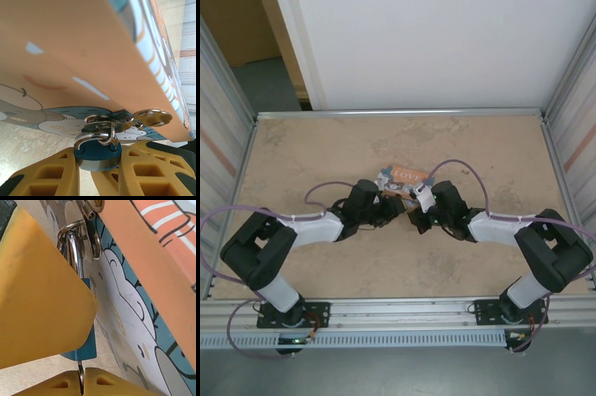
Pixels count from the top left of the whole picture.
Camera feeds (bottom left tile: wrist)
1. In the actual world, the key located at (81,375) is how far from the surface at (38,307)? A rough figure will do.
Approximately 37mm.
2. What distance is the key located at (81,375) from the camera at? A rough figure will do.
Approximately 87mm.
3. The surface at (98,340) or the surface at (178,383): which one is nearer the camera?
The surface at (178,383).
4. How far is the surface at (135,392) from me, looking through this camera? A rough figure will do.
Approximately 76mm.
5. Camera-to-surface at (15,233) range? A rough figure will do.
Approximately 51mm.
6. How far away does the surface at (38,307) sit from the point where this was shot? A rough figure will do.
Approximately 59mm.
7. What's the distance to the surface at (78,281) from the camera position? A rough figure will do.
Approximately 68mm.
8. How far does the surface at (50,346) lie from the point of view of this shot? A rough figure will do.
Approximately 66mm.
